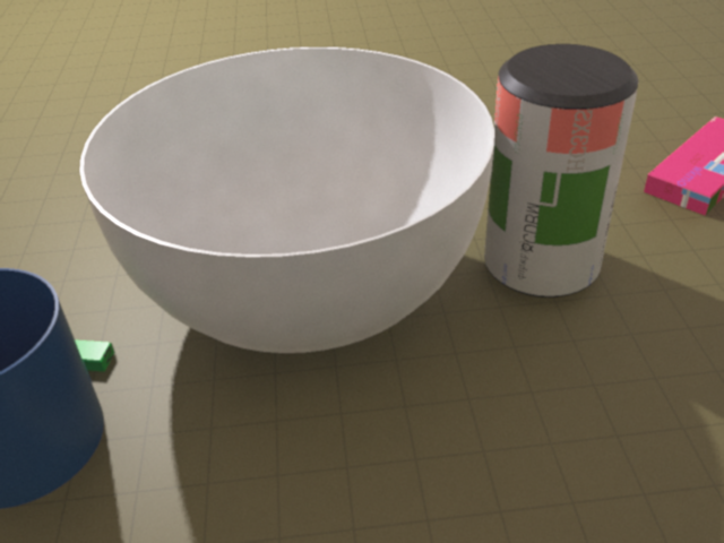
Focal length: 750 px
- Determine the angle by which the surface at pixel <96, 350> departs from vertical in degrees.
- approximately 90 deg
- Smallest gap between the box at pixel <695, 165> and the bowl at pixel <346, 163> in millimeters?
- approximately 149 mm
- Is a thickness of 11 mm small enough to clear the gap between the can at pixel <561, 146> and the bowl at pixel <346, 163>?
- no
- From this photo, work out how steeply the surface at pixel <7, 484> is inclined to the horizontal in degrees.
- approximately 90 deg
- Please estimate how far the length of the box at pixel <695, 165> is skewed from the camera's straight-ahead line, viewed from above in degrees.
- approximately 46 deg
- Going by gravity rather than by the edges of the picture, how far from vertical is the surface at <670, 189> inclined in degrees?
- approximately 1 deg
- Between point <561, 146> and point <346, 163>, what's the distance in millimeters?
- approximately 149 mm
